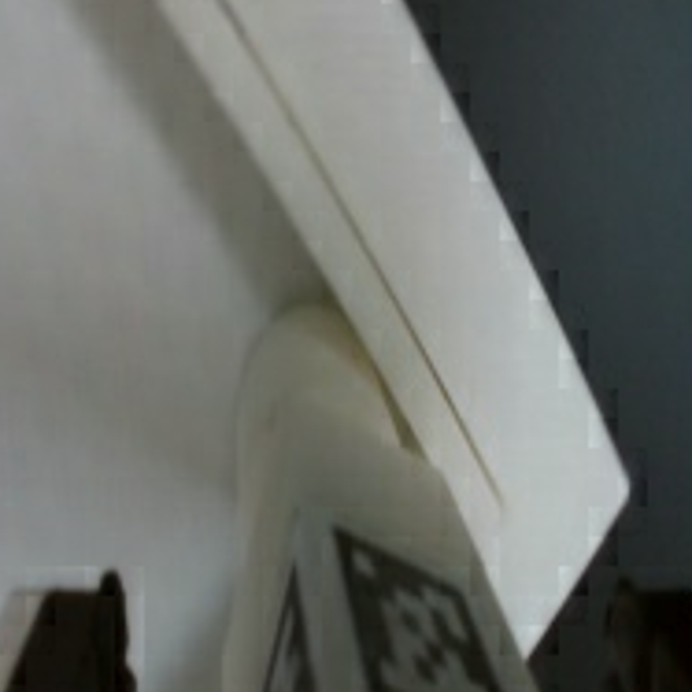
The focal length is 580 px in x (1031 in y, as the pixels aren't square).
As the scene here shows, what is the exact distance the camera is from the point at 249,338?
129mm

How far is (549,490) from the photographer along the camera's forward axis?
0.389 feet

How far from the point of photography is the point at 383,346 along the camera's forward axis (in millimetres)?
106

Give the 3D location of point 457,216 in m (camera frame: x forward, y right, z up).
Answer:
(0.103, 0.019, 0.013)

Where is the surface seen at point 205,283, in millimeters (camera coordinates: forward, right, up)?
(125, -30, 8)

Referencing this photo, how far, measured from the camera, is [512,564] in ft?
0.396

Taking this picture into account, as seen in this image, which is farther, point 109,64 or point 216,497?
point 216,497

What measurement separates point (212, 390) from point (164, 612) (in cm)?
3.5

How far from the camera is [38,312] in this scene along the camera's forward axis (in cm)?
12.0

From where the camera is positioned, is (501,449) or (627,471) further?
(627,471)

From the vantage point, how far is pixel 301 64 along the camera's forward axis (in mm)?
93

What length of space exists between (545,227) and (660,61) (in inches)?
1.28

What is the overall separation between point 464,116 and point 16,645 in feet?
0.331

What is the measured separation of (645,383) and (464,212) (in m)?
0.077

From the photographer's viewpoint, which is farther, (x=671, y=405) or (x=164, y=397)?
(x=671, y=405)

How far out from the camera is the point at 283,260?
0.127m

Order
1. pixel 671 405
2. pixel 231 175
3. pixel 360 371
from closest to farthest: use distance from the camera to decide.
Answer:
pixel 360 371
pixel 231 175
pixel 671 405

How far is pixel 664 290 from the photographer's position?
148 millimetres

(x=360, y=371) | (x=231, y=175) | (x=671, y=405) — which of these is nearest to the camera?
(x=360, y=371)

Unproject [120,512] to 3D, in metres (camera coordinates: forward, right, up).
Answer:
(0.132, -0.051, -0.021)

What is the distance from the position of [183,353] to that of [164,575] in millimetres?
32

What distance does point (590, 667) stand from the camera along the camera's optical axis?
6.69 inches

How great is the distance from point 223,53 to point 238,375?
5.0 cm
